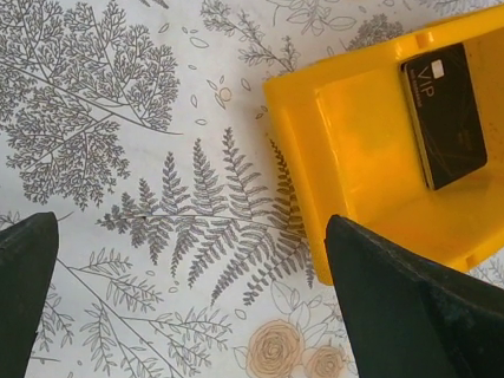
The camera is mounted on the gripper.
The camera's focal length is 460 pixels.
Lining my fingers up with the black credit card @ (445, 117) takes a sideways move of 171 mm to the right.
The lateral move that lines the hand up with the yellow bin @ (340, 115) is 92 mm to the right.
The approach-axis offset between the TCP and the yellow bin @ (340, 115) is 132 mm.
In the pointing direction, the distance still to close between the jaws and the black credit card @ (445, 117) is 147 mm.
